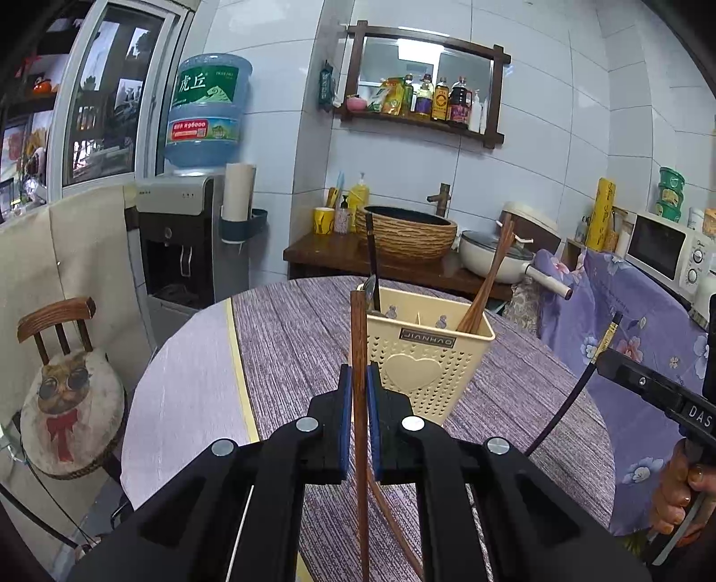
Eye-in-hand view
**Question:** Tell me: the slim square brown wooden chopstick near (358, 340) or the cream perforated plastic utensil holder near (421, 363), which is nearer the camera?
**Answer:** slim square brown wooden chopstick

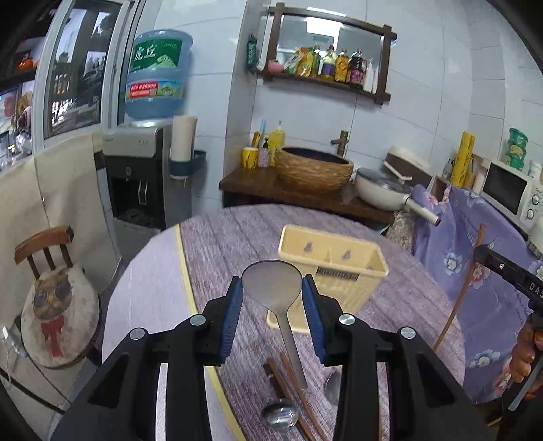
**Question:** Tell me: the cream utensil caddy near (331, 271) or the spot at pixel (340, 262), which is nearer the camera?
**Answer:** cream utensil caddy near (331, 271)

